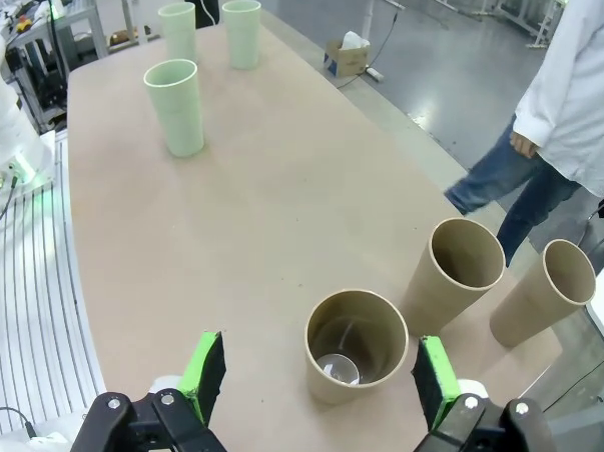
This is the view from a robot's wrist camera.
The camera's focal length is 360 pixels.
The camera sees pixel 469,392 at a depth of 0.090 m.
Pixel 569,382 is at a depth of 1.190 m.
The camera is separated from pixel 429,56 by 2.834 m.
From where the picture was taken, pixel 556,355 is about 0.422 m away.
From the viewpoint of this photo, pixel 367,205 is 0.574 m away.
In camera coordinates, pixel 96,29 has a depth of 1.790 m.
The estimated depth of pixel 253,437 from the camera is 0.362 m.
